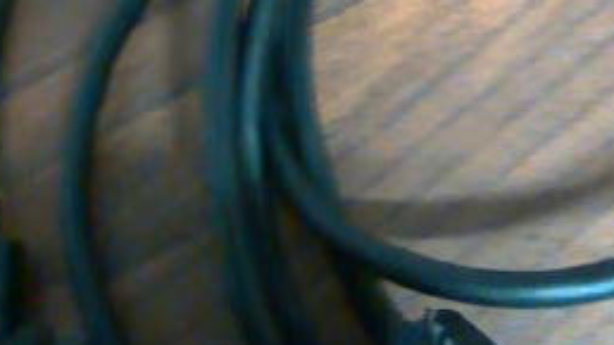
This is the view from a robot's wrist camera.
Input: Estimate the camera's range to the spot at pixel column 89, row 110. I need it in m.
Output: 0.12 m
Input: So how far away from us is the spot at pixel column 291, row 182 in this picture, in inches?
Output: 4 in
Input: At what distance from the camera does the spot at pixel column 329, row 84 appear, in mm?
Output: 122 mm
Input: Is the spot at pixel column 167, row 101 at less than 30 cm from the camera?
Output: yes
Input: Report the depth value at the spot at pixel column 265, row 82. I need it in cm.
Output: 11 cm
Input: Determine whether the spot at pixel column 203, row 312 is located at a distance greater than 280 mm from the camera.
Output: no
